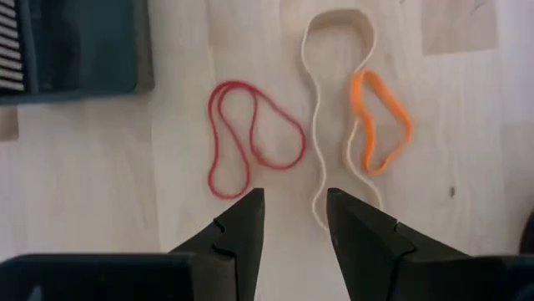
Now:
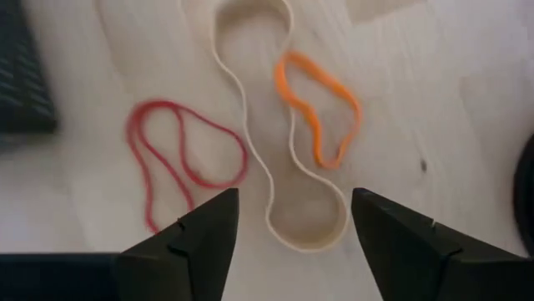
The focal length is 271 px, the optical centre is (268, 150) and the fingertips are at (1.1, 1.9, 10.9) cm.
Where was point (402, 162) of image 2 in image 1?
[434, 184]
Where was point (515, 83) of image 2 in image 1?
out of view
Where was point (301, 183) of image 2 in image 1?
[347, 181]
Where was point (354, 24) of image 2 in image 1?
[424, 55]
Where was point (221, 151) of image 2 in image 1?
[284, 138]
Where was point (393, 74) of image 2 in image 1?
[447, 106]
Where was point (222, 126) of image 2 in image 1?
[290, 117]
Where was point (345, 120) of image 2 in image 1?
[396, 137]
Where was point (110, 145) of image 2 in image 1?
[192, 112]
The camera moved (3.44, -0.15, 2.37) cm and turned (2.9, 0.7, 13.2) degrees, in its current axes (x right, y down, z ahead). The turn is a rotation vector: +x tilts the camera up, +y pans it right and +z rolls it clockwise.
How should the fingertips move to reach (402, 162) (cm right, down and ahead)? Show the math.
Same point in image 1: (434, 184)
Lens distortion: small
With the camera's turn undone = (434, 184) rotated by (-2.9, -0.7, -13.2) degrees = (435, 159)
Disparity in x = 435 - 402 = 33 px
Pixels from centre = 435 - 268 = 167 px
Depth = (focal length × move right - pixels from centre × move ahead) / disparity = (271 × 3.44 - 167 × 2.37) / 33 = (932.24 - 395.79) / 33 = 536.45 / 33 = 16.3 cm
Right of the camera = (x - centre x) × depth / focal length = (402 - 268) × 16.3 / 271 = 8.1 cm
Down from the camera = (y - centre y) × depth / focal length = (162 - 150) × 16.3 / 271 = 0.7 cm
Offset = (right, down, depth) - fingertips = (8.1, 0.7, 16.3) - (1.1, 1.9, 10.9) = (7.0, -1.2, 5.4) cm
If I closed now, would that point be between the fingertips? no
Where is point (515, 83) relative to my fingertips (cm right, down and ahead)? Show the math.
Same point in image 1: out of view, so can't triangulate
Estimated depth ≈ 15.6 cm
Right of the camera ≈ 14.4 cm
Down from the camera ≈ -3.9 cm
Offset = (right, down, depth) - fingertips = (14.4, -3.9, 15.6) - (1.1, 1.9, 10.9) = (13.3, -5.8, 4.7) cm
If I closed now, would that point be between the fingertips? no
